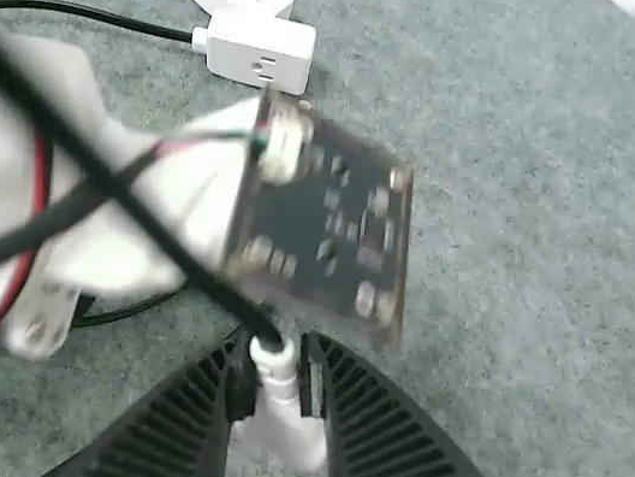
**Let me know the depth of the surface at (631, 96). Answer in cm. A rough figure will do. Return JSON.**
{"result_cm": 36}

**Say the depth of the surface at (426, 9). Answer in cm. A rough figure will do. Return JSON.**
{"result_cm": 34}

**Would the surface at (138, 47) be more than 10 centimeters from the camera in this shot? Return JSON.**
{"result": true}

**I'm trying to tell which is farther from the camera, the surface at (573, 65) or the surface at (316, 74). Return JSON.**
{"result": "surface at (573, 65)"}

**The surface at (544, 143) vs the surface at (122, 382), which is nearer the lens? Return JSON.**
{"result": "surface at (122, 382)"}

